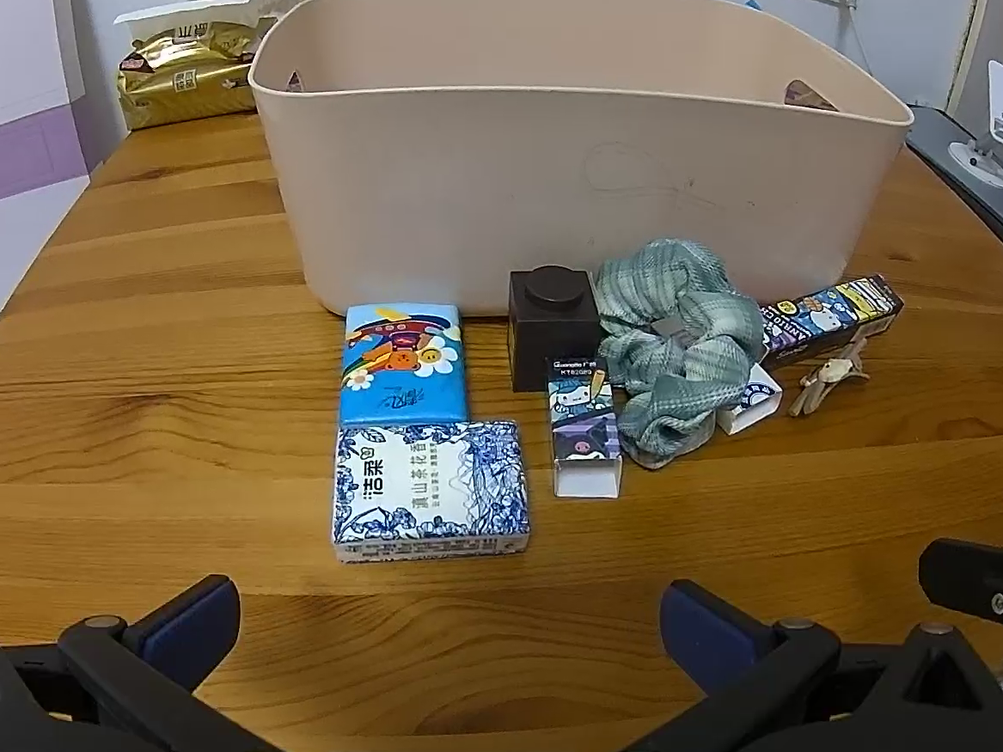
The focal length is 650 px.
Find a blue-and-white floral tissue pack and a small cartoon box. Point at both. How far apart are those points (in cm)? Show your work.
Blue-and-white floral tissue pack: at (419, 491), depth ~ 20.6 cm
Small cartoon box: at (400, 359), depth ~ 24.5 cm
Gap across the image ~ 4.7 cm
Depth gap = 24.5 - 20.6 = 3.9 cm
Distance = sqrt(gap across the image**2 + depth gap**2) = sqrt(4.7**2 + 3.9**2) = 6.1 cm
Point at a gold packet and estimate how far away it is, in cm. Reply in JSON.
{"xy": [186, 71], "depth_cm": 44.2}
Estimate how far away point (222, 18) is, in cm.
43.4
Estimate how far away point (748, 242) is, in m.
0.246
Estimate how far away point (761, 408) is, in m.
0.247
